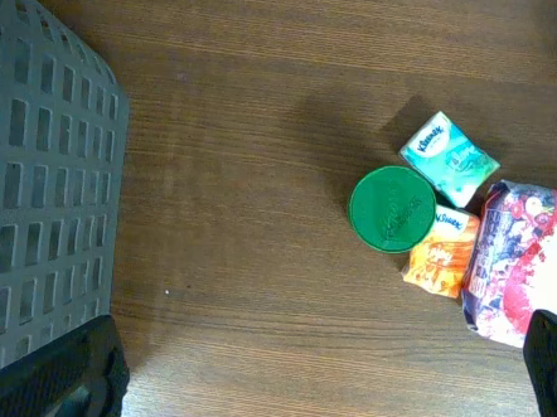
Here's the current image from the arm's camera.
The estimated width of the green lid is 6 cm.
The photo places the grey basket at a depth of 24 cm.
